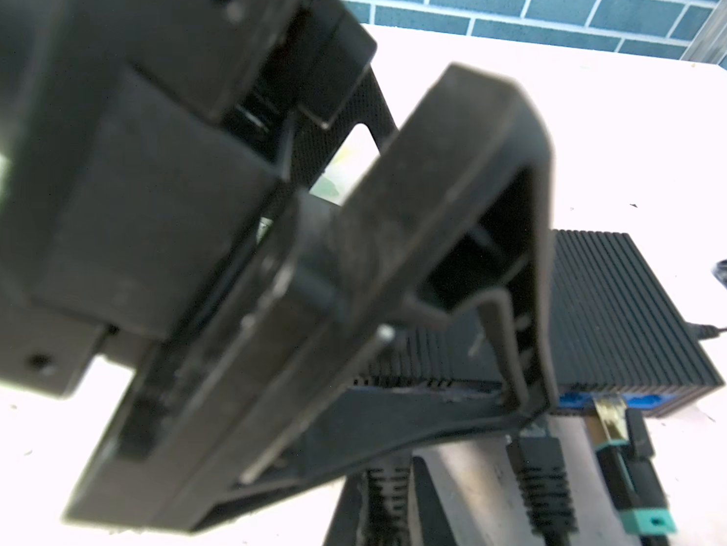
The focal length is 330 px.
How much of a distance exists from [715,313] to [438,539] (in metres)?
0.179

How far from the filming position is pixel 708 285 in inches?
6.28

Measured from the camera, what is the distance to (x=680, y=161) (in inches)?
9.36

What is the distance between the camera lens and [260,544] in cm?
8.7

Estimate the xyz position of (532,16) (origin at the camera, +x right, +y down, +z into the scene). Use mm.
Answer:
(219, -307, 424)

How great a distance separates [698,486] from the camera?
101 mm

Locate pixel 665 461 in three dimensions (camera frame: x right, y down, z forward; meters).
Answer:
(0.104, 0.061, 0.105)

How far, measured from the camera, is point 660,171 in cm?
22.6

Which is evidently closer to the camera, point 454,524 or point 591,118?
point 454,524

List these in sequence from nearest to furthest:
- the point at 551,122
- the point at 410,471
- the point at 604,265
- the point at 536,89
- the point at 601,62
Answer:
the point at 410,471 → the point at 604,265 → the point at 551,122 → the point at 536,89 → the point at 601,62

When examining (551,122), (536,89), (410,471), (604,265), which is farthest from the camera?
(536,89)

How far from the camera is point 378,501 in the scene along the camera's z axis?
81 millimetres

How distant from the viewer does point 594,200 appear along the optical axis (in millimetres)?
198

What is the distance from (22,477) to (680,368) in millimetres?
197

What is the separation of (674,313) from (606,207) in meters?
0.105

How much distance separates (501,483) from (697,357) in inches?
2.98

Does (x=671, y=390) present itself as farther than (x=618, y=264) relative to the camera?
No

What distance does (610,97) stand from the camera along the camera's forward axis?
11.82 inches

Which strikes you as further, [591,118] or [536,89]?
[536,89]

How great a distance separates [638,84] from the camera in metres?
0.329

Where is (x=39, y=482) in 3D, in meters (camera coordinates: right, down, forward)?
(-0.089, 0.054, 0.095)

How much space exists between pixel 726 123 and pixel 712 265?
22.7 cm

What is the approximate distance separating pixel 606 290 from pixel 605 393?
0.040 metres
